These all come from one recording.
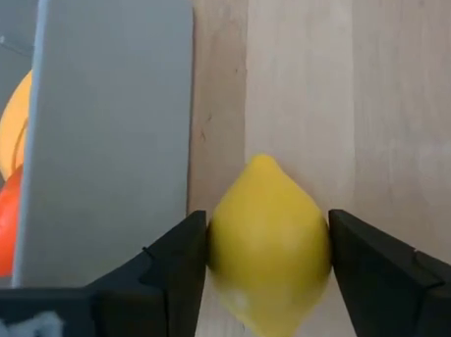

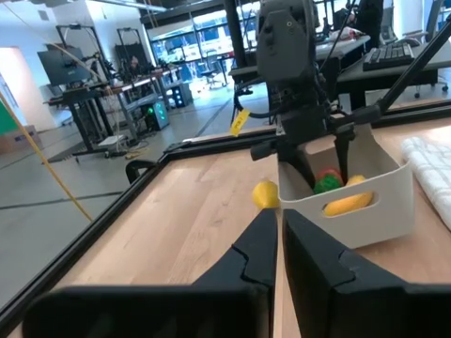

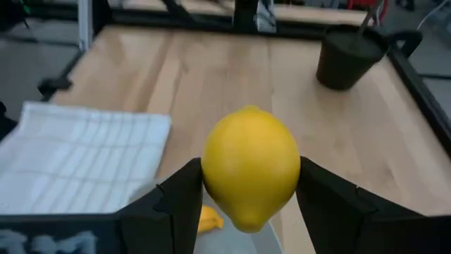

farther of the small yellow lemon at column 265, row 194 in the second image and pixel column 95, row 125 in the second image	Pixel column 95, row 125 in the second image.
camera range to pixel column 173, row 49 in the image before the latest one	510.2 centimeters.
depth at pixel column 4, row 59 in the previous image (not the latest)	521.1 centimeters.
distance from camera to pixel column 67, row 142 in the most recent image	35.6 centimeters.
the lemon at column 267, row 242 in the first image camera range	8.7 centimeters.
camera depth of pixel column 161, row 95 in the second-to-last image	522.8 centimeters.
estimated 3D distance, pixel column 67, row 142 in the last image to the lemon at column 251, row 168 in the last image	37.9 centimeters.
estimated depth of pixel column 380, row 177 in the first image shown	11.1 centimeters.
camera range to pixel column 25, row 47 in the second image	528.7 centimeters.
